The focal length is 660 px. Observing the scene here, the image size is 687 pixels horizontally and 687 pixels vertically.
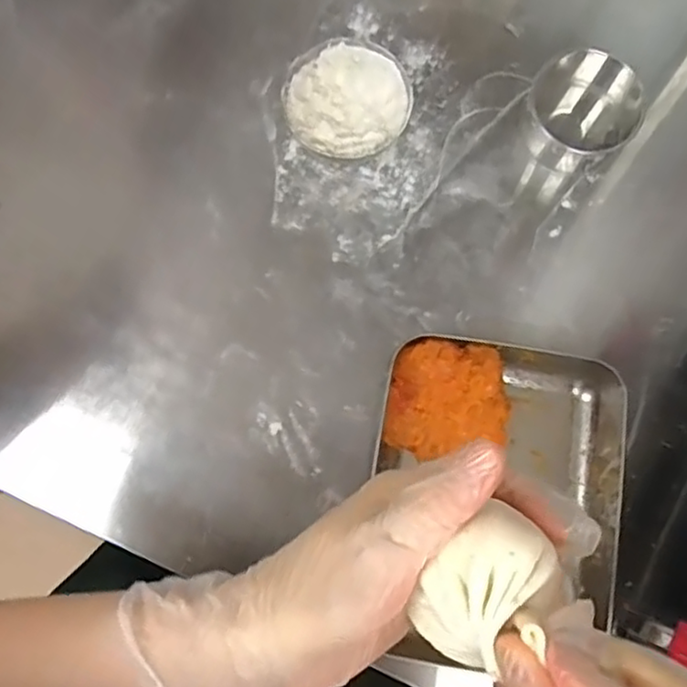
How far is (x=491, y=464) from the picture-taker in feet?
0.751

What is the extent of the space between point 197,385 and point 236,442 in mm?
61

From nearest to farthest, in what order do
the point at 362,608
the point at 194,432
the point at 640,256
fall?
1. the point at 362,608
2. the point at 194,432
3. the point at 640,256

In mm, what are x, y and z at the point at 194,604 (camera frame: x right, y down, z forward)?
(-56, 98, 247)

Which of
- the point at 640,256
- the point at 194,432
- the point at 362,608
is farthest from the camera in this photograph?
the point at 640,256

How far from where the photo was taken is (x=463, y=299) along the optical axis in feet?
1.946

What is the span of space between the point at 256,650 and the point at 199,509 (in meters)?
0.326

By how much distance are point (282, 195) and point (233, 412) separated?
202 millimetres

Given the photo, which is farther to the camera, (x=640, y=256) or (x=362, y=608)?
(x=640, y=256)

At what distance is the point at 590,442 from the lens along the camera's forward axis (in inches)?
22.09

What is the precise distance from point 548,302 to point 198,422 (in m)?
0.598

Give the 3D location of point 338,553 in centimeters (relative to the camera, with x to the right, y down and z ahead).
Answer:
(-0.2, 7.6, 23.9)

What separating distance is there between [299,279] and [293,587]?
384 millimetres

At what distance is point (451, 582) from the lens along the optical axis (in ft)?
0.766

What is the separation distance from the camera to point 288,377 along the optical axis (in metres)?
0.581

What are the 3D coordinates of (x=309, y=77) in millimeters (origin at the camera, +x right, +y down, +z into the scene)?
(-31, -237, 587)

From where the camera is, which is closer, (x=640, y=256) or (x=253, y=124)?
(x=253, y=124)

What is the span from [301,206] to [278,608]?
43.0cm

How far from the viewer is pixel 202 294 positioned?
0.589 metres

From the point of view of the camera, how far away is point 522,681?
0.708 ft

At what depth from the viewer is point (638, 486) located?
827 mm

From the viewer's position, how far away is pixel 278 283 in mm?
592
